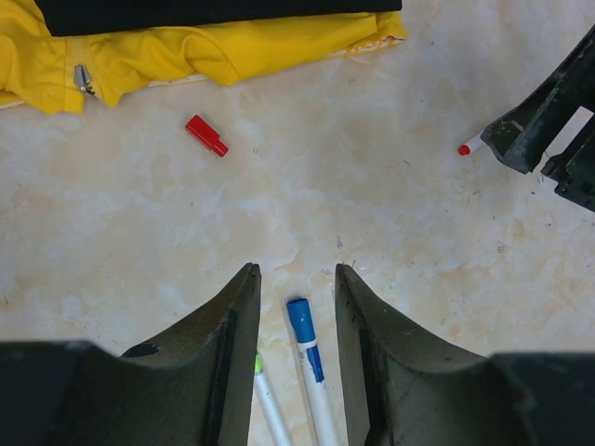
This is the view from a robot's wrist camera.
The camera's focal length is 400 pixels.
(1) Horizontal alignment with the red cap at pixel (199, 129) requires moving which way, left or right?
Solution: Left for the red cap at pixel (199, 129).
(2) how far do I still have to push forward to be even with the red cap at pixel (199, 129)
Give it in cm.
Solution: 15.6 centimetres more.
